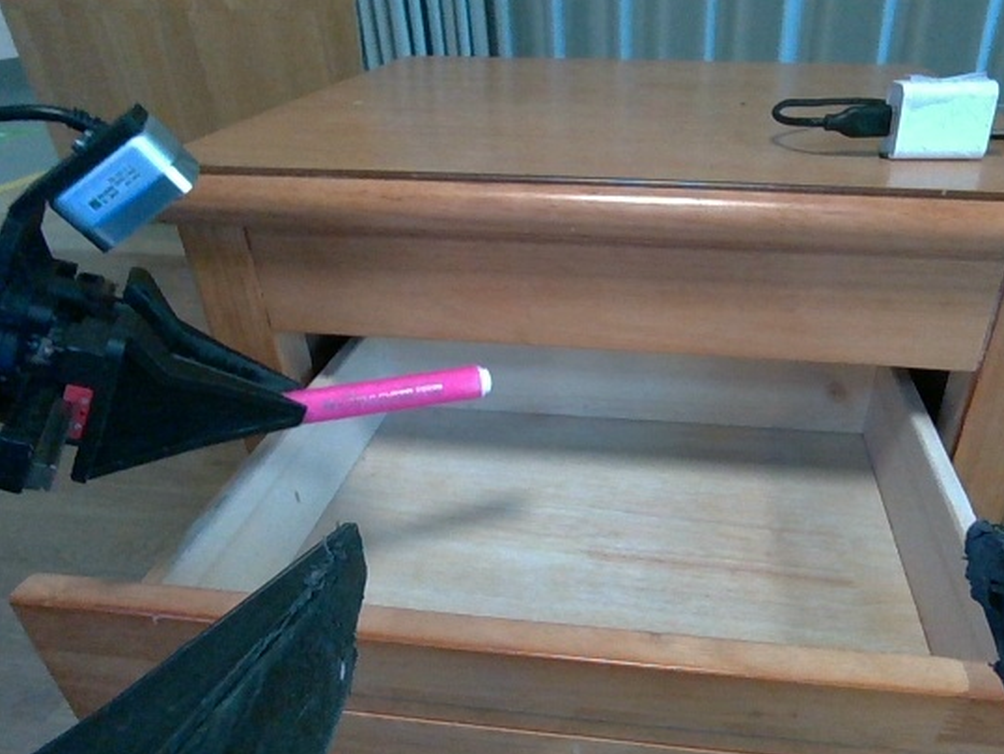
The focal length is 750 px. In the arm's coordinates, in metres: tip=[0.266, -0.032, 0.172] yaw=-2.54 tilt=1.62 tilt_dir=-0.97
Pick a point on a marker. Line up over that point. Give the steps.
Marker: at (390, 389)
Going straight down, the gripper lands: below the picture
Gap right in the picture ~ -0.098 m
Gap up in the picture ~ 0.197 m
Picture right, in the arm's axes = (cos(yaw), sin(yaw)) = (cos(-2.54), sin(-2.54)) = (-0.824, -0.566)
Picture up, in the arm's axes = (-sin(yaw), cos(yaw)) = (0.566, -0.824)
Move = gap right * picture right + gap up * picture up = -0.098 * (-0.824, -0.566) + 0.197 * (0.566, -0.824) = (0.192, -0.107) m
Goal = tip + move = (0.266, -0.032) + (0.192, -0.107) = (0.458, -0.139) m
Distance to move = sqrt(0.192**2 + (-0.107)**2) = 0.220 m
Lined up already (within 0.02 m)? 0.220 >= 0.02, so no
